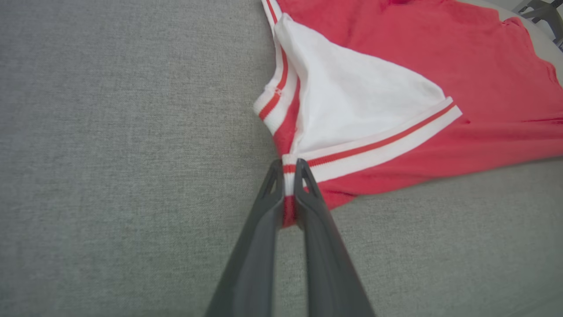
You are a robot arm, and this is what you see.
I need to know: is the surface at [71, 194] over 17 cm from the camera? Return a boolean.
false
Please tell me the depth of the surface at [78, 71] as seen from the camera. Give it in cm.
about 12.4 cm
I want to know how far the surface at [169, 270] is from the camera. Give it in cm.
about 10.4 cm
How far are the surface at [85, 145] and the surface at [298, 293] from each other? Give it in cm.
about 14.1 cm
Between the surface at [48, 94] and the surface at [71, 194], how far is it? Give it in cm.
about 6.2 cm
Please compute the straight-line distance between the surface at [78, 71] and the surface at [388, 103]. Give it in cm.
about 21.2 cm
